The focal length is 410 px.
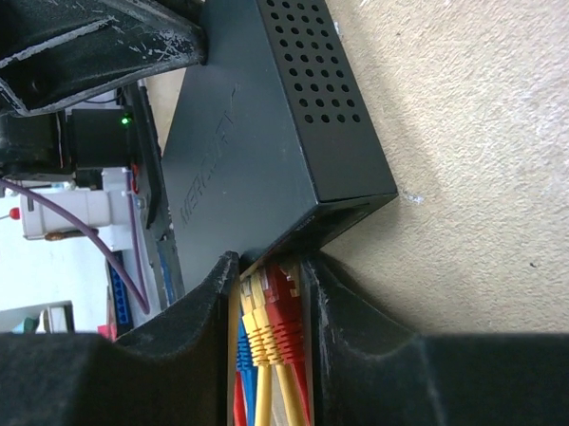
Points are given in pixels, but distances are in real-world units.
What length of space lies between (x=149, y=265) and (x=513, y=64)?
42.8cm

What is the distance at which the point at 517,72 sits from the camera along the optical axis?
0.254 ft

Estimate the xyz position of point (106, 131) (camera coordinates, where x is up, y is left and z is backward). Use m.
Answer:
(0.082, 0.179, -0.410)

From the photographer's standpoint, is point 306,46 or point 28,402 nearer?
point 28,402

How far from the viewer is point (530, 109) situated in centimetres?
7.6

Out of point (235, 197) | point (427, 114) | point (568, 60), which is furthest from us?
point (235, 197)

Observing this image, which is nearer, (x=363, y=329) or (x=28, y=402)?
(x=28, y=402)

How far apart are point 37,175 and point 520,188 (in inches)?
16.31

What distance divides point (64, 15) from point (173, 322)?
0.129 m

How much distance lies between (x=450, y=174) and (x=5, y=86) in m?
0.169

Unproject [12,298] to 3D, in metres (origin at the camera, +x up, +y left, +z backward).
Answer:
(-0.523, 1.660, -2.462)

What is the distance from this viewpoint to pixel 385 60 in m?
0.108

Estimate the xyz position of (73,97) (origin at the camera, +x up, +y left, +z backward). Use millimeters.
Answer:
(48, 88, -169)

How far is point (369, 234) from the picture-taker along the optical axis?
0.398 feet

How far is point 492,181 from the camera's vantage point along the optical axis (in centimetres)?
8.4

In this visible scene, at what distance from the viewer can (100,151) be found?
411 millimetres

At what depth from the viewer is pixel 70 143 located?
0.401m

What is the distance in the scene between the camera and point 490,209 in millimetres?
85

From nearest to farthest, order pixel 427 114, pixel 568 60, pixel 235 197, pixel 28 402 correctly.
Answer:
pixel 28 402
pixel 568 60
pixel 427 114
pixel 235 197

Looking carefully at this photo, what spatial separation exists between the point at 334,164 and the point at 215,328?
51 mm

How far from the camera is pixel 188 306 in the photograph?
0.299 ft
